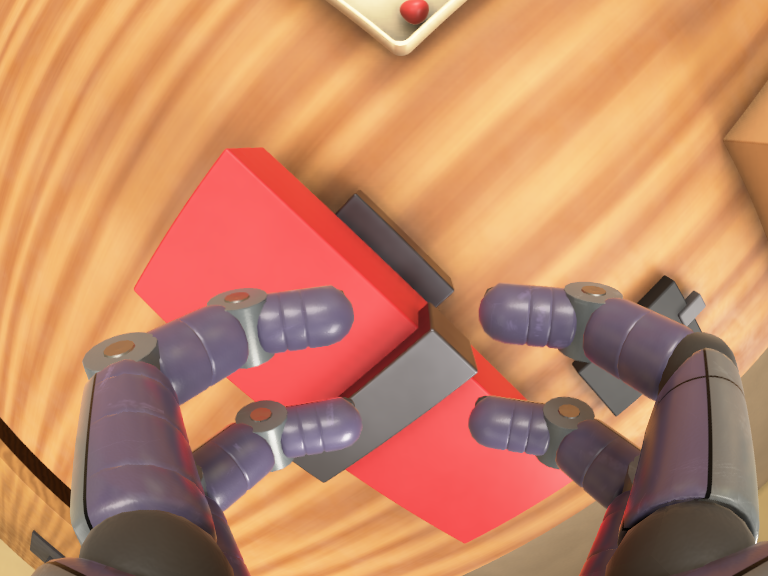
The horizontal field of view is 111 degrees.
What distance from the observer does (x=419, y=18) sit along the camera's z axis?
0.745 feet

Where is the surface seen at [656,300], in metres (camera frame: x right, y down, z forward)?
(0.234, 0.011, 0.284)

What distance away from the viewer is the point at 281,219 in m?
0.21

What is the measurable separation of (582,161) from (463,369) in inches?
7.39

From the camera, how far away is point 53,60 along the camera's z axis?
0.25 m

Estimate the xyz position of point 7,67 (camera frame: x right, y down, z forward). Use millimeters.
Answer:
(-430, -252, 252)

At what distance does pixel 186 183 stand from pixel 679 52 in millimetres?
435

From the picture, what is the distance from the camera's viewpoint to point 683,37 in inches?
8.68

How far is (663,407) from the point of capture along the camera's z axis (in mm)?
60

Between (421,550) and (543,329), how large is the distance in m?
0.46

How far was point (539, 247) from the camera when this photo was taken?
11.60 inches

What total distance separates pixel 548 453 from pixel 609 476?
0.091ft

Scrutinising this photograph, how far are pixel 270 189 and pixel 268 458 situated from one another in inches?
5.57

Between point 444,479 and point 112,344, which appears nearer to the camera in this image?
point 112,344

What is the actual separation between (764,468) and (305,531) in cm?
295.8

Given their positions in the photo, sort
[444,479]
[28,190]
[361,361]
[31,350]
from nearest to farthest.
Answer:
1. [361,361]
2. [444,479]
3. [28,190]
4. [31,350]

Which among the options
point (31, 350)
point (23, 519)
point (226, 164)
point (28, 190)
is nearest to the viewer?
point (226, 164)

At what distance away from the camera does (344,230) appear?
0.25 m

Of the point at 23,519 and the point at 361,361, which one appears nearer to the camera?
the point at 361,361

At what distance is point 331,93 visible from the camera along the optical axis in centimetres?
26.5

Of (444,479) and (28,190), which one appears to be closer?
(444,479)

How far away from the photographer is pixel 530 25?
0.24m

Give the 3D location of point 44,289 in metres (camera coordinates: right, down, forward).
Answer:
(-0.395, 0.002, 0.341)
